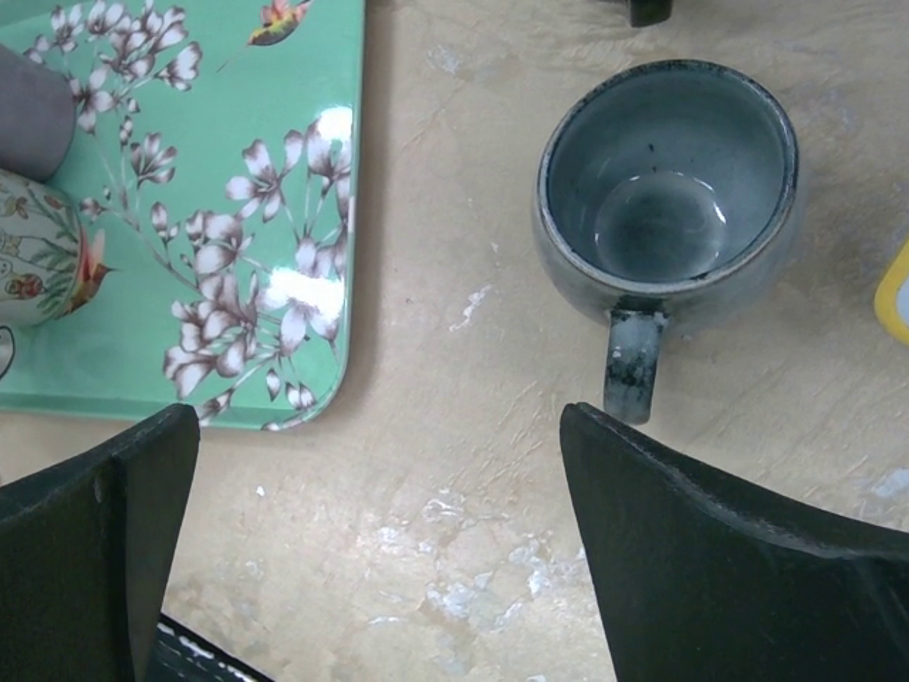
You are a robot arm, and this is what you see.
Q: If this photo were rotated 180 degrees, which side would the mug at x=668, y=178 be on, left or right?
A: left
Q: Of the gripper's left or right sides in the wrist camera view, which one lacks the mug?
A: left
